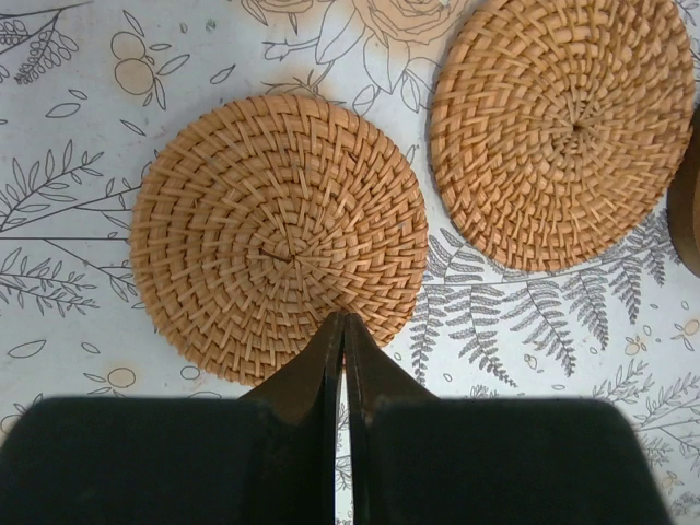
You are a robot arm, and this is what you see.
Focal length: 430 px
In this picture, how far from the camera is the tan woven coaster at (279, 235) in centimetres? I'd say 13.5 cm.
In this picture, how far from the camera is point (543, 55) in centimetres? I'd say 14.1 cm.
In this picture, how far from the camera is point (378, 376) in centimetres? I'd say 9.0 cm.
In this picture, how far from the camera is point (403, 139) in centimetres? I'd say 14.3 cm.
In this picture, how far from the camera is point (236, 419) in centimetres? I'd say 3.4 cm.
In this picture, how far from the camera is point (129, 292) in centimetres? I'd say 13.7 cm.
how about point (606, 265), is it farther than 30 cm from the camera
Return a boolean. false
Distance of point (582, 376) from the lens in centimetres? I'd say 19.5 cm.
